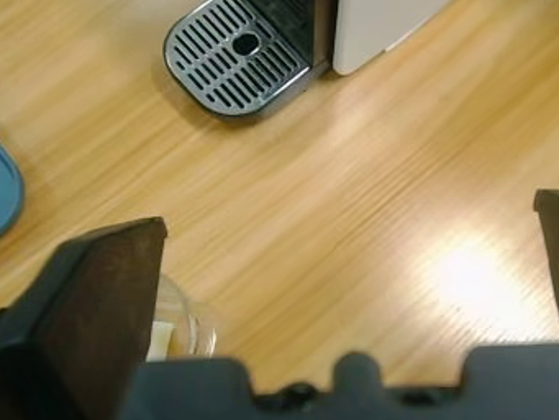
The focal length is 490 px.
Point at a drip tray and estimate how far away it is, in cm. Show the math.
Location: (227, 51)
Edges: (187, 16), (274, 101)
Apparent span = √((274 - 187)² + (101 - 16)²) = 122 px
Actual span ≈ 8.3 cm
Depth = focal length × actual span / apparent span = 490 × 8.3 / 122 = 33.3 cm
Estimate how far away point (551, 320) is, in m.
0.339
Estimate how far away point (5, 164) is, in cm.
32.2
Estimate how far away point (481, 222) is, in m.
0.349
